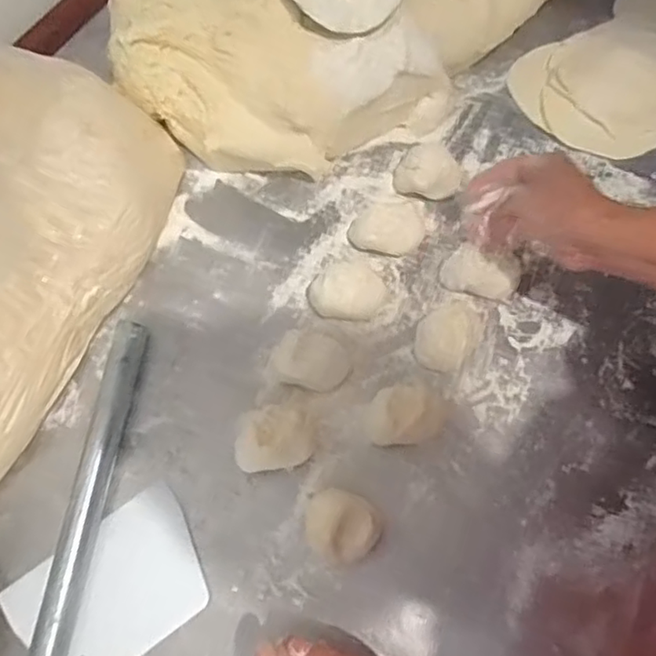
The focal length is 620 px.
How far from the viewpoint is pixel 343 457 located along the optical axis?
50.8cm

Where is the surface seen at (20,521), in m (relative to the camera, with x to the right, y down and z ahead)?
(-0.255, 0.160, 0.516)

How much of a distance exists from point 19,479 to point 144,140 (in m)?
0.322

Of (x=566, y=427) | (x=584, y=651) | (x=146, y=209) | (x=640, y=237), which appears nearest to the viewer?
(x=640, y=237)

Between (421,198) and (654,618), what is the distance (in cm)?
39.4

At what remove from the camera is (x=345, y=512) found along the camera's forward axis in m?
0.457

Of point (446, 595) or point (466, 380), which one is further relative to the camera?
point (466, 380)

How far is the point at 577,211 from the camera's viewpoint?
43.3 cm

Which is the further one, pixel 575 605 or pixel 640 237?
pixel 575 605

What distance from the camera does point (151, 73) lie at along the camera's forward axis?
1.931ft

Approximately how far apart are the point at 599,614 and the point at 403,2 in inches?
20.57

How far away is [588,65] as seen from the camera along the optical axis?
62.1cm

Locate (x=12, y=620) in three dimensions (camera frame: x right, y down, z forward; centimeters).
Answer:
(-24.3, 22.5, 47.9)

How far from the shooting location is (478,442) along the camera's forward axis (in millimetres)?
514

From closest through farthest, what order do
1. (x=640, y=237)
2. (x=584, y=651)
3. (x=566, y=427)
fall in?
(x=640, y=237)
(x=584, y=651)
(x=566, y=427)

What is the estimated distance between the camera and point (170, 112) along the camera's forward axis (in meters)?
0.595

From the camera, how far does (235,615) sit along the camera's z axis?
0.477m

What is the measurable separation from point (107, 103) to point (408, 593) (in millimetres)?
500

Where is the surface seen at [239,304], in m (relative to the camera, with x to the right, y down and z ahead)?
(-0.081, -0.022, 0.569)

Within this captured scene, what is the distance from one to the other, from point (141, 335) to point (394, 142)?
311 mm

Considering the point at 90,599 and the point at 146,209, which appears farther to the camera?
the point at 146,209

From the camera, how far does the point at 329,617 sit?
47.2 centimetres

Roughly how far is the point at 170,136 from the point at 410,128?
238mm
